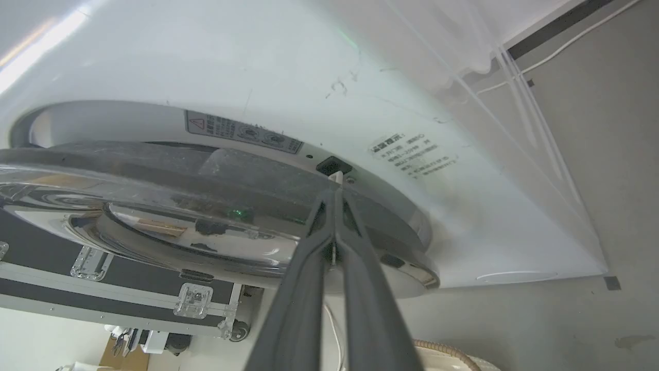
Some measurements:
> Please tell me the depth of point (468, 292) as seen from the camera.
~52.6 cm
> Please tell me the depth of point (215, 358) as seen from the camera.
~110.8 cm
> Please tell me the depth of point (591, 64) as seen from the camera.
~49.5 cm
